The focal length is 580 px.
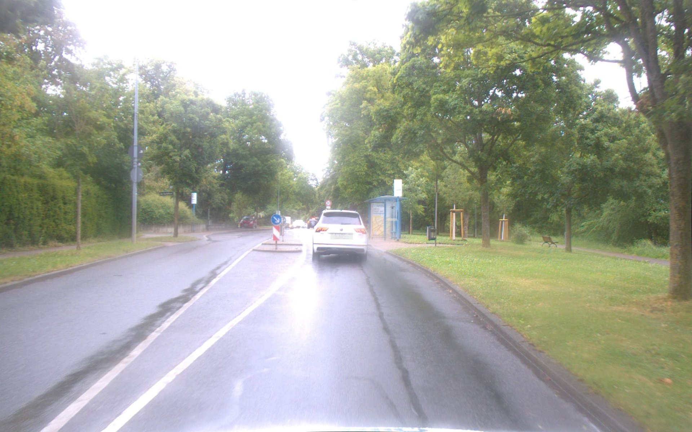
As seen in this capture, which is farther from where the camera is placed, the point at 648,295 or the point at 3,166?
the point at 3,166

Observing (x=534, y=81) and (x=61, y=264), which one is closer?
(x=61, y=264)

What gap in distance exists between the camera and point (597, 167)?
28.0 meters

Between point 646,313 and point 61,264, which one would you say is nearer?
point 646,313

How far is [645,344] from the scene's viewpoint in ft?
21.7

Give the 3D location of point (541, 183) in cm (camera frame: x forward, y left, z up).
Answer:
(3187, -1040, 149)

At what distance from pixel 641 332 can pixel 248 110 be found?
210 feet

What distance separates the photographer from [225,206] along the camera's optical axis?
62.7 m

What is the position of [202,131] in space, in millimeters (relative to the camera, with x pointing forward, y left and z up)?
(30319, 7793, 4047)

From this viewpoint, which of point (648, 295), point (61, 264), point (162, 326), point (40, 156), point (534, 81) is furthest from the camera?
point (40, 156)

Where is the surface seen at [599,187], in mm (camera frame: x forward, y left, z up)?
(30182, -12834, 1253)

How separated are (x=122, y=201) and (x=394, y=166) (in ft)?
110

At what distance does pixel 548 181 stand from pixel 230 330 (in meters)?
27.1

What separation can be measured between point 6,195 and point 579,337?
16817 millimetres

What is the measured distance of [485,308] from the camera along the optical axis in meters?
9.33

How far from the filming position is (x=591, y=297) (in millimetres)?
10106

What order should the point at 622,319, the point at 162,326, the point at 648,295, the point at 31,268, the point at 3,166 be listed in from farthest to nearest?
the point at 3,166 > the point at 31,268 > the point at 648,295 > the point at 622,319 > the point at 162,326

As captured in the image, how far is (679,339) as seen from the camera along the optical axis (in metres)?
6.95

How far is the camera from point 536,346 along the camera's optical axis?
6633 mm

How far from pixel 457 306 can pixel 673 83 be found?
4.63m

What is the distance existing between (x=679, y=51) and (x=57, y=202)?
20.3 m

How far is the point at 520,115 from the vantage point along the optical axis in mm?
21579

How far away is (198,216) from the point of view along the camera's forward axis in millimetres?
50430
